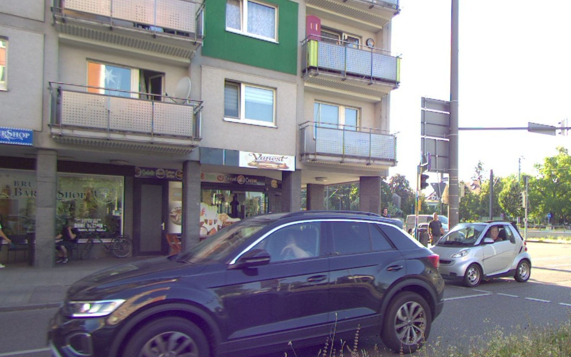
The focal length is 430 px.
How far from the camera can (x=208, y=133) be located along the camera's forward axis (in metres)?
14.0

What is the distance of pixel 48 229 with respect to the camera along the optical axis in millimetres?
12194

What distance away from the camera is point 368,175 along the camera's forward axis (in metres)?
17.0

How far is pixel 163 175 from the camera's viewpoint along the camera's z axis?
640 inches

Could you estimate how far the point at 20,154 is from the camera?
14325mm

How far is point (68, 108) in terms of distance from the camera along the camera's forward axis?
1186 cm

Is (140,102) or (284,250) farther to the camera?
(140,102)

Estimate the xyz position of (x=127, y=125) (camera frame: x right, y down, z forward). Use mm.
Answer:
(-4196, -1326, 12211)

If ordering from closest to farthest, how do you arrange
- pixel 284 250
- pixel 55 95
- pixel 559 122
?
pixel 284 250 < pixel 55 95 < pixel 559 122

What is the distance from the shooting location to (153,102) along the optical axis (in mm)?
12473

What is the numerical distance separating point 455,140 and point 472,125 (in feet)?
4.26

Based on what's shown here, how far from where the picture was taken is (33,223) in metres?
12.1

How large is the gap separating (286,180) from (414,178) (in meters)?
4.77

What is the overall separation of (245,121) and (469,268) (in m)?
8.41

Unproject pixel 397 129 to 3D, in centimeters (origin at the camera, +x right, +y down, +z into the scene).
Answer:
(424, -178, 1585)

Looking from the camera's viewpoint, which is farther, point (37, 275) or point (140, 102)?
point (140, 102)

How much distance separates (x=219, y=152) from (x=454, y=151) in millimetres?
10765

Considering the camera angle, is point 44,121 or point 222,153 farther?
point 222,153

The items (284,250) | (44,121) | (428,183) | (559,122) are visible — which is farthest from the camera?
(559,122)

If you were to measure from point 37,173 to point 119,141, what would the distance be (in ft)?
7.11

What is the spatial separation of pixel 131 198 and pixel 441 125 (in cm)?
1346

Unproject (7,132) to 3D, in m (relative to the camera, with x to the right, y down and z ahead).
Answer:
(-6.90, -1.07, 11.72)

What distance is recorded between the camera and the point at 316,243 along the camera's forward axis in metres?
4.63
